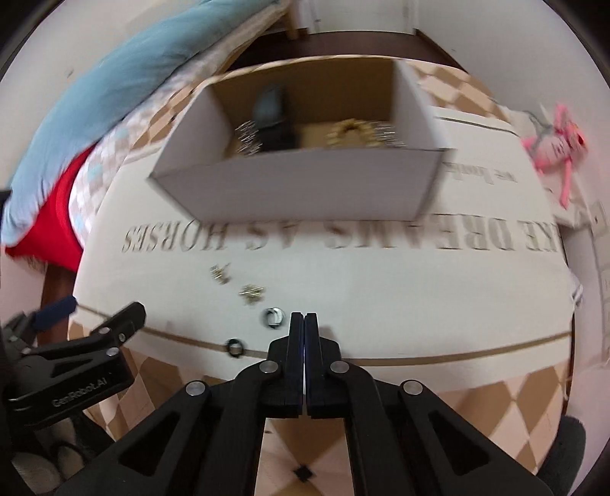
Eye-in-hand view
Question: Compute the depth of the cream mat located at (381, 290) in camera coordinates. Use inches.
Answer: approx. 5.6 inches

Question: Which is the more faraway one, the spot at pixel (477, 385) or the spot at pixel (302, 137)?
Answer: the spot at pixel (302, 137)

Question: which is nearer, the spot at pixel (277, 206) or the white cardboard box located at (297, 183)
Answer: the white cardboard box located at (297, 183)

Question: If I'm looking through this camera, how far away is the spot at pixel (269, 453) (inches)?
Answer: approx. 4.6 inches

Question: I'm trying to tell which is farther from the camera, the spot at pixel (324, 298) or the spot at pixel (327, 415).
Answer: the spot at pixel (324, 298)

